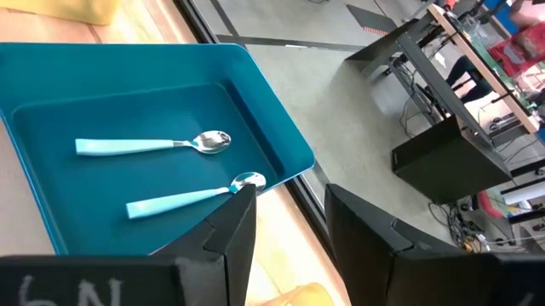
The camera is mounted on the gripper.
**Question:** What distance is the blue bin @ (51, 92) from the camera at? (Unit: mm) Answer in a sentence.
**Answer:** Looking through the camera, the blue bin @ (51, 92) is about 251 millimeters away.

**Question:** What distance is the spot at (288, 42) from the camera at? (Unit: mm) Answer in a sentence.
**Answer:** Looking through the camera, the spot at (288, 42) is about 2305 millimeters away.

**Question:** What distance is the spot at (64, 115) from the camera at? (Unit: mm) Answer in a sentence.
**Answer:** Looking through the camera, the spot at (64, 115) is about 263 millimeters away.

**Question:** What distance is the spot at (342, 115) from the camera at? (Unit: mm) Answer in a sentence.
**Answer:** Looking through the camera, the spot at (342, 115) is about 2229 millimeters away.

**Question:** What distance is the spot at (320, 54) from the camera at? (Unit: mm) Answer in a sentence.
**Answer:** Looking through the camera, the spot at (320, 54) is about 2528 millimeters away.

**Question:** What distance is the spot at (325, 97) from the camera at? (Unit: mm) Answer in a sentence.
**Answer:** Looking through the camera, the spot at (325, 97) is about 2222 millimeters away.

